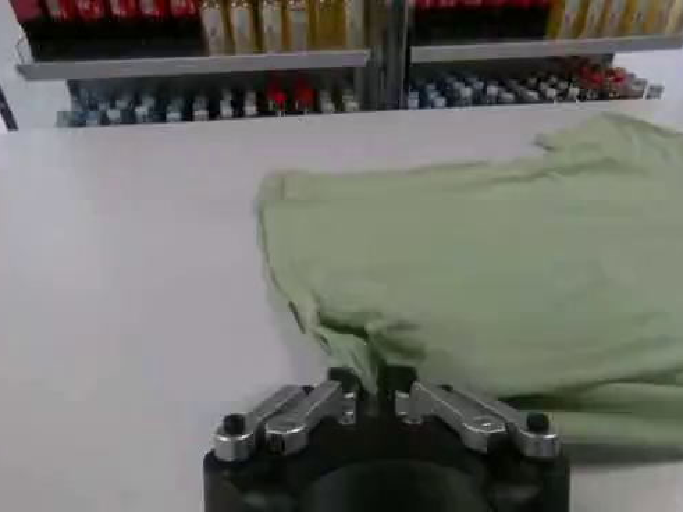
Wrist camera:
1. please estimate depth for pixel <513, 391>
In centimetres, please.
23.8
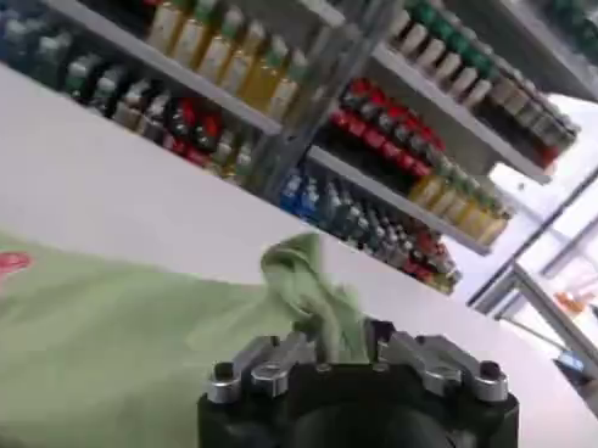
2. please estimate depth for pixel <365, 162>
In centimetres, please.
137.5
